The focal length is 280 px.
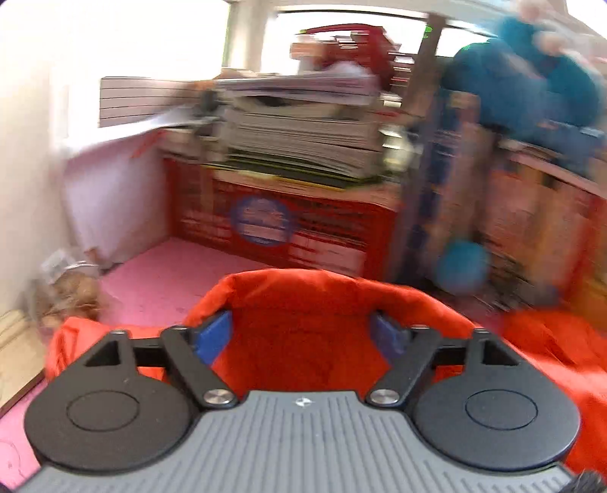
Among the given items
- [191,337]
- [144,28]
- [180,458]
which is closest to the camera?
[180,458]

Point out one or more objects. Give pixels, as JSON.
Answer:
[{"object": "red crate", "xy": [288, 224]}]

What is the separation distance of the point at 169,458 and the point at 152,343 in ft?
0.165

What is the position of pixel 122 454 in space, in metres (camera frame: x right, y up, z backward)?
(-0.035, -0.040, -0.035)

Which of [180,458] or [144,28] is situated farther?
[144,28]

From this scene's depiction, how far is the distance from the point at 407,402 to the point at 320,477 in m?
0.030

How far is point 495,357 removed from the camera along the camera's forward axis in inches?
2.86

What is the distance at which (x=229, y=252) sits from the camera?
406mm

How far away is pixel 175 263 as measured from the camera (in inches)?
13.67

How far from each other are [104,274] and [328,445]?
0.348 meters

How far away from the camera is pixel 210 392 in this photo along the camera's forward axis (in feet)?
0.203

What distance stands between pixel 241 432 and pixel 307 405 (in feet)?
0.054

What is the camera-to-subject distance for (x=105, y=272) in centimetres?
29.2

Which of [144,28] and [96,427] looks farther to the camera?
[144,28]

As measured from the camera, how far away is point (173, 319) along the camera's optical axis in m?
0.259

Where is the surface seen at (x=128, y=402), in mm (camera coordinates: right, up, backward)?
(-41, -37, -51)

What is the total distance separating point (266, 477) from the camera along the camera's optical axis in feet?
0.122

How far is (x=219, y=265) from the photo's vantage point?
36.9 cm
